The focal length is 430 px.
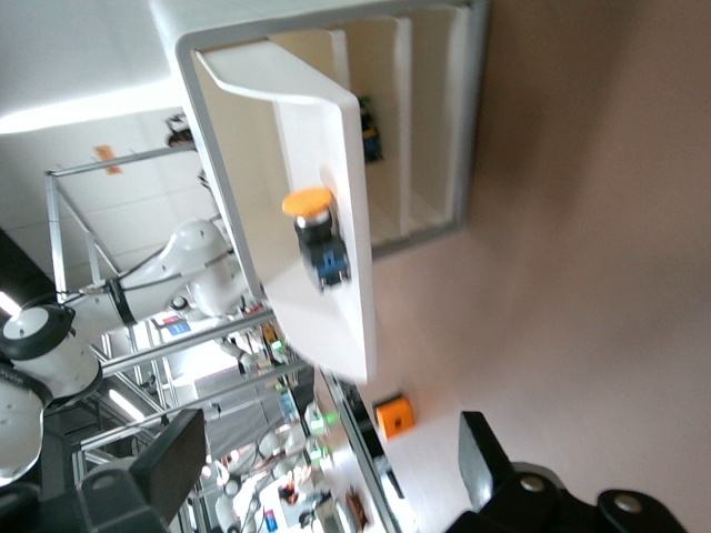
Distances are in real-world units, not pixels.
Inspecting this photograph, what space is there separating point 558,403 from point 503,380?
101mm

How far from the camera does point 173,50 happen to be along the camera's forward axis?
0.319 metres

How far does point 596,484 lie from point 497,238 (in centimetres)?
29.5

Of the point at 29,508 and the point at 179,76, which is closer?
the point at 29,508

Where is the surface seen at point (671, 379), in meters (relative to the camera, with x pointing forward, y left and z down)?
(0.347, -0.254, 0.088)

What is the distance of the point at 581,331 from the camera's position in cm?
42.4

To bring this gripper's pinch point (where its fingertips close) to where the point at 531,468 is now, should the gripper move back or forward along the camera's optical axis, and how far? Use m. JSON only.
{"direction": "back", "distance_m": 0.046}

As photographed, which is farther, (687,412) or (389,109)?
(389,109)

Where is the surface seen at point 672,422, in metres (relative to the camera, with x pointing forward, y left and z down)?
(0.358, -0.263, 0.127)

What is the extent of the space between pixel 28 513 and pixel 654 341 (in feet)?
1.333

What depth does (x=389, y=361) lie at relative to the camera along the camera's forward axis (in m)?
1.058

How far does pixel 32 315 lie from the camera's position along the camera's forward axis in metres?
0.645

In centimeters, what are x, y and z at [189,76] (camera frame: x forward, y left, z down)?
(33.3, 13.2, -15.2)

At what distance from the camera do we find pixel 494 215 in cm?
49.9

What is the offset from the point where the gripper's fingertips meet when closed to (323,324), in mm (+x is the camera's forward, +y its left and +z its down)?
(295, 27, -5)

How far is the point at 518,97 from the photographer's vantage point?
1.343 ft

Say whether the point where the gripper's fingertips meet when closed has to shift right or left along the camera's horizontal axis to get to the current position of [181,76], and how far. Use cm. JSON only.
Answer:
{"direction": "left", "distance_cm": 12.7}

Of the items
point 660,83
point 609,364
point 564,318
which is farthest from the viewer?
point 564,318

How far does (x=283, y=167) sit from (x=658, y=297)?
0.361 meters

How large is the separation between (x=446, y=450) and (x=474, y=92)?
70.2 cm

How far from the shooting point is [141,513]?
8.8 cm

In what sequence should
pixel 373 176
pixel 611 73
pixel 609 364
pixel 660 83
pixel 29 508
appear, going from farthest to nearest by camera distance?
pixel 373 176 > pixel 609 364 > pixel 611 73 > pixel 660 83 > pixel 29 508

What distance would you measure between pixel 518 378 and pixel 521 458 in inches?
5.53

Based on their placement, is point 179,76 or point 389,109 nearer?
point 179,76

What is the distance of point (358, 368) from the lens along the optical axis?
410mm

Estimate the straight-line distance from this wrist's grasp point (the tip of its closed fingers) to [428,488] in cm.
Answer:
104.6

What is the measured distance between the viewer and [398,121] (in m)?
0.450
